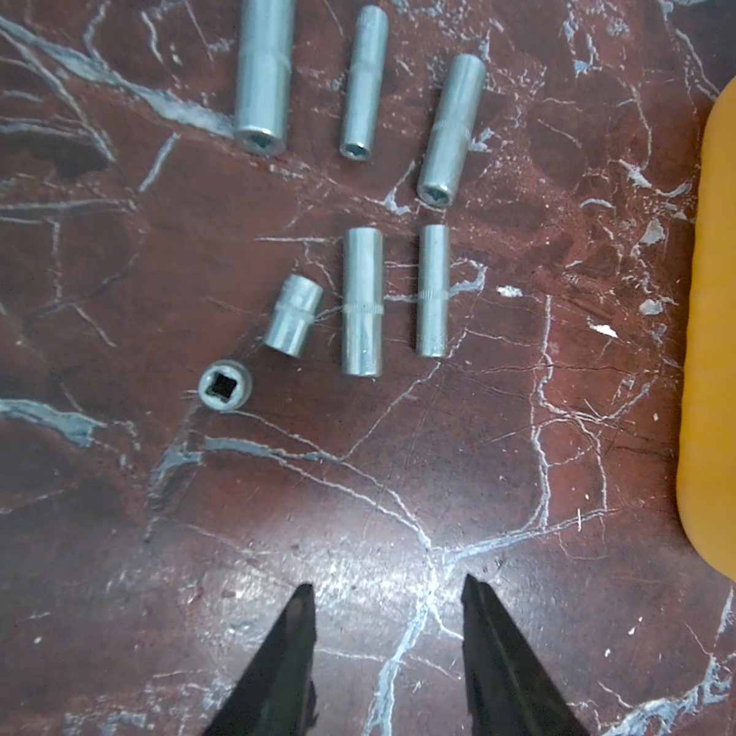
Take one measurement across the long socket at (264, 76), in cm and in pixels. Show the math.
Real size ≈ 1.6 cm
Endpoints: (237, 75), (290, 78)
Size in the image = √((290 - 237)² + (78 - 75)²) = 53 px
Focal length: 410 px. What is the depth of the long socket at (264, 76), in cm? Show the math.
Distance from the camera = focal length · real size / size in the image = 410 · 1.6 / 53 = 12.4 cm
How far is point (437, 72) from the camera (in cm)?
16.0
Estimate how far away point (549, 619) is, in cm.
17.9
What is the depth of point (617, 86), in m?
0.183
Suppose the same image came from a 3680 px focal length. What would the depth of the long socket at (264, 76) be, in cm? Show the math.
Distance from the camera = focal length · real size / size in the image = 3680 · 1.6 / 53 = 111.1 cm
